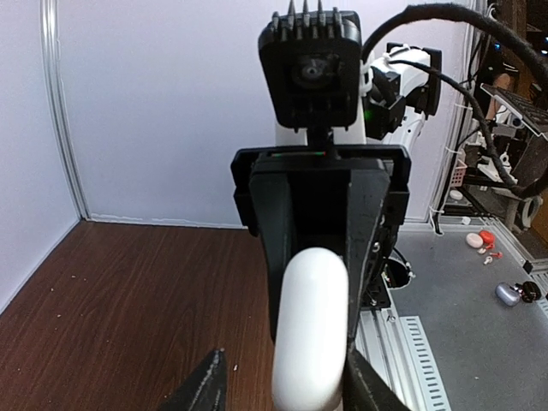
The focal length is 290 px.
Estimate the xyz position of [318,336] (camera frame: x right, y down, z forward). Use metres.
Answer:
(0.011, 0.038, 0.084)

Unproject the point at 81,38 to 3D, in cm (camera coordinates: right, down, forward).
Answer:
(-49.2, -43.4, 50.1)

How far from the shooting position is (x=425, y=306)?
18.91 inches

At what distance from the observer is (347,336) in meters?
0.10

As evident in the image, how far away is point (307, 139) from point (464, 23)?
0.63 meters

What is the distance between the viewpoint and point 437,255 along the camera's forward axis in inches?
23.94

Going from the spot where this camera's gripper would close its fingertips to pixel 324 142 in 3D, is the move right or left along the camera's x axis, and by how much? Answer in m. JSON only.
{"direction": "right", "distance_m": 0.022}

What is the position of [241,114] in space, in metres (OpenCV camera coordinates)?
(-0.087, -0.220, 0.605)

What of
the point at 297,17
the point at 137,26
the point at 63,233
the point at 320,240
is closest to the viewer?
the point at 297,17

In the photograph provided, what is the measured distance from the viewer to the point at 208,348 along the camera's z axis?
0.41 meters

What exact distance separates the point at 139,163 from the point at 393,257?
65.4 cm

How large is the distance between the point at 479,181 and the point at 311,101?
120.9 cm

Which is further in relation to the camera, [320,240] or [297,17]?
[320,240]

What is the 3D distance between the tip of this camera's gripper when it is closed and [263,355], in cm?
34.8

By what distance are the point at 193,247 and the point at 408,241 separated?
0.51 meters

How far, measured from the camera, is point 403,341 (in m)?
0.42

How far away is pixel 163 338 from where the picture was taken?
41.2 centimetres

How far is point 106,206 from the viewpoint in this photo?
28.90 inches

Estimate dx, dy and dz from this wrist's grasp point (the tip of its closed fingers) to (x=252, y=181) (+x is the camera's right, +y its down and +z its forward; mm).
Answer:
(-15, -69, 47)

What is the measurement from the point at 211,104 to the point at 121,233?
38.7cm

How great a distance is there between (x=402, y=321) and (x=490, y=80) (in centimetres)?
55.2

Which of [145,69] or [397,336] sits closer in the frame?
[397,336]

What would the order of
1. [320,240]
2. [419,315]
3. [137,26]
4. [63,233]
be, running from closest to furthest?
[320,240]
[419,315]
[137,26]
[63,233]

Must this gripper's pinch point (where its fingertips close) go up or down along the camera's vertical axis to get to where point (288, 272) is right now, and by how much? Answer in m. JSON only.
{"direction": "up", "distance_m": 0.032}

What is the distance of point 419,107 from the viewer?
421mm

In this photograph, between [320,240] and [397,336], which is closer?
[320,240]

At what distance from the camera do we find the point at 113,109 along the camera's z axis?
23.51 inches
